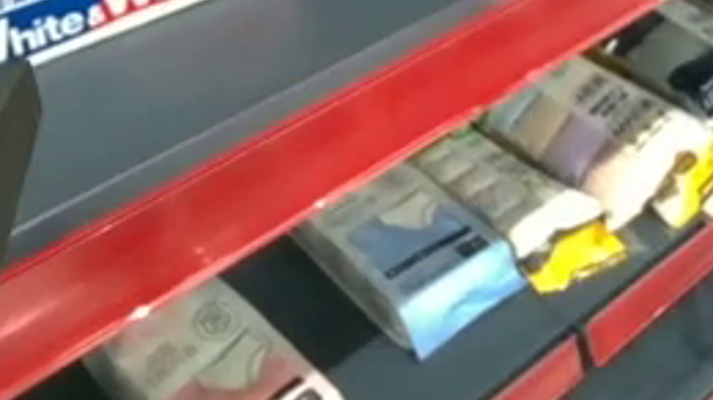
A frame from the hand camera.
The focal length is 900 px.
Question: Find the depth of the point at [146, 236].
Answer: 11.2 inches

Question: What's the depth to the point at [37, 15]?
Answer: 12.1 inches

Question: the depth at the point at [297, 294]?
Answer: 29.4 inches

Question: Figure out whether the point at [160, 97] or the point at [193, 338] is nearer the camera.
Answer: the point at [160, 97]

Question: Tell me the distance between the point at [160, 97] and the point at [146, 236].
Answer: 2.1 inches

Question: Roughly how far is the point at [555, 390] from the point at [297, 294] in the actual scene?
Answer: 8.7 inches

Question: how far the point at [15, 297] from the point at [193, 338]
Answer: 16.3 inches

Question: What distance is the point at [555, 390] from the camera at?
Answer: 28.9 inches

